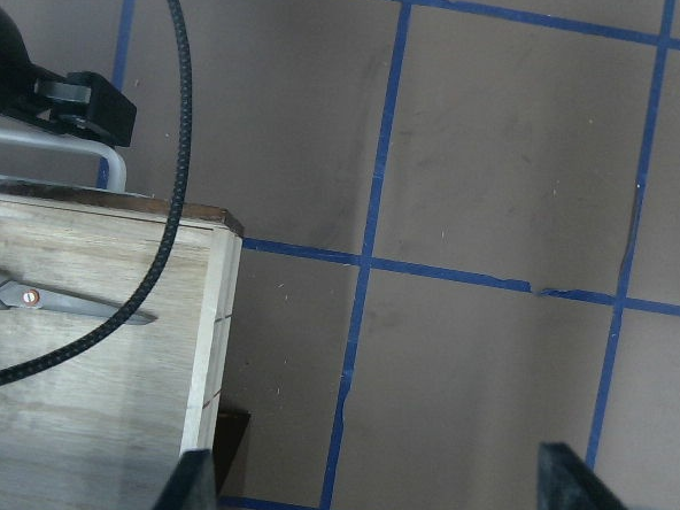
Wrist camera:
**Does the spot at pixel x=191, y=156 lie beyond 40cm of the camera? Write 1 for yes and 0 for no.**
1

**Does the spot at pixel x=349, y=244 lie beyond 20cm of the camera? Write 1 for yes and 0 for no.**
1

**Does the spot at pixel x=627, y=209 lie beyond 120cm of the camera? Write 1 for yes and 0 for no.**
0

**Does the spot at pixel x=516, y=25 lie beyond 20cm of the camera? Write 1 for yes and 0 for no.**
1

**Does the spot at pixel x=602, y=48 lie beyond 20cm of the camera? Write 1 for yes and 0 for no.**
1

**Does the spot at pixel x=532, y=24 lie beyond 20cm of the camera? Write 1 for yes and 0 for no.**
1

